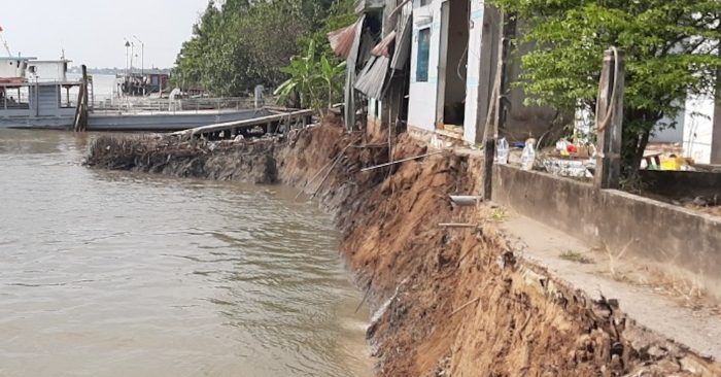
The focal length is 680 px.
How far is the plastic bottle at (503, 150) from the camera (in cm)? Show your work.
Endpoints: (502, 136), (501, 164)
True span ~ 36.8 cm
Span in pixels = sqrt((502 - 501)**2 + (164 - 136)**2) = 28 px
Depth = focal length * true span / span in pixels = 680 * 36.8 / 28 = 893.7 cm
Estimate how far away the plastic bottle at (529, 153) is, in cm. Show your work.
Endpoints: (532, 137), (525, 170)
True span ~ 41.7 cm
Span in pixels = sqrt((532 - 525)**2 + (170 - 137)**2) = 34 px
Depth = focal length * true span / span in pixels = 680 * 41.7 / 34 = 834.0 cm
